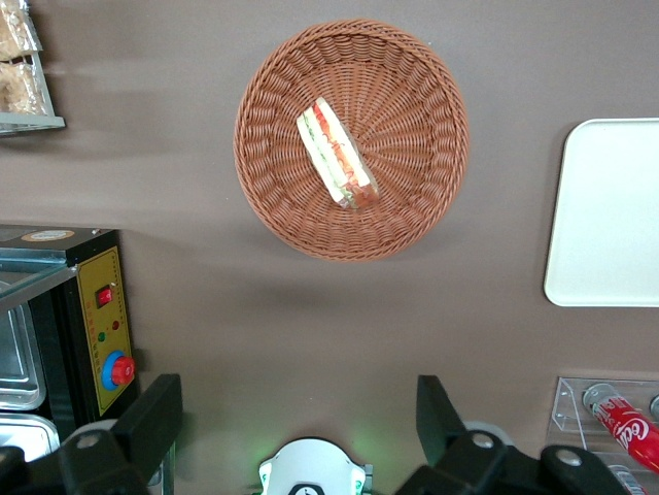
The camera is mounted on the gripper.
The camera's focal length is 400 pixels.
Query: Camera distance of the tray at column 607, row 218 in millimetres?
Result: 560 millimeters
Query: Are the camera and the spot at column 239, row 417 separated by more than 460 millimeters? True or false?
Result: True
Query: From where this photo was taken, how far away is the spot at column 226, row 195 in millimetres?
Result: 582 millimeters
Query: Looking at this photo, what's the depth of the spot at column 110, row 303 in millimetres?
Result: 586 millimeters
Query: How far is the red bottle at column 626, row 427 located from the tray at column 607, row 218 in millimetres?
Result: 303 millimeters
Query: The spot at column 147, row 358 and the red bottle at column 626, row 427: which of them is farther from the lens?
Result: The spot at column 147, row 358
